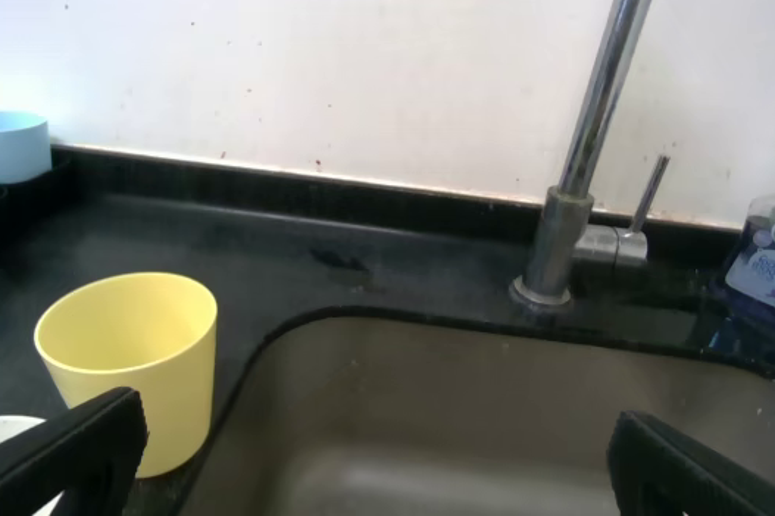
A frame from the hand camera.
Would the gripper still be short of the yellow cup at <125, 332> after advancing 11in in the direction it points? Nope
Which way must you shift to be aligned with the tap: left or right? Reply in plain English. Right, judging by the image.
the depth at the tap in inches? Reply in plain English. The tap sits about 15.3in away.
Left of the end effector or right of it, where's the yellow cup at <125, 332>? Reply in plain English. I'd say left.
